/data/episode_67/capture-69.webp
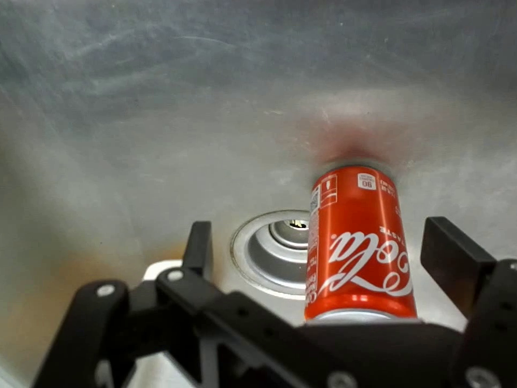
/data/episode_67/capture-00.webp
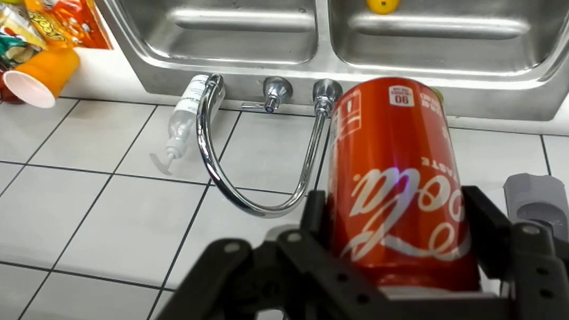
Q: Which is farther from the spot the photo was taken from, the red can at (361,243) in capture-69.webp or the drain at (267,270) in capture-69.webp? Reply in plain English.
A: The drain is further away.
